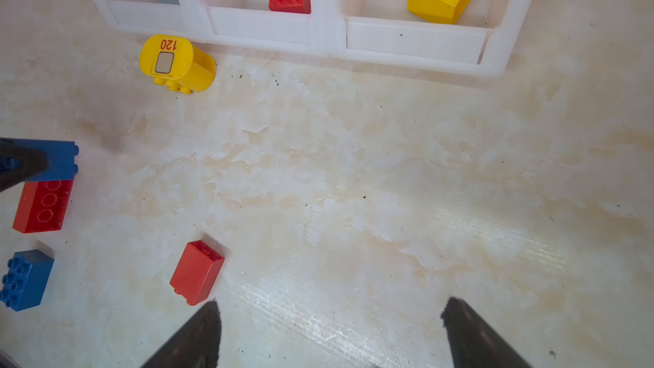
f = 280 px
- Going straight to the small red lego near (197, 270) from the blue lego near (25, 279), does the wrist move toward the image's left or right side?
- Right
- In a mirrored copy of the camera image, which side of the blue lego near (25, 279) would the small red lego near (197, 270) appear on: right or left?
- Left
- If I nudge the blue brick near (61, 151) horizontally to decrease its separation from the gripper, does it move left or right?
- Right
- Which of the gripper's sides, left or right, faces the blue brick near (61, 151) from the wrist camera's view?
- Left
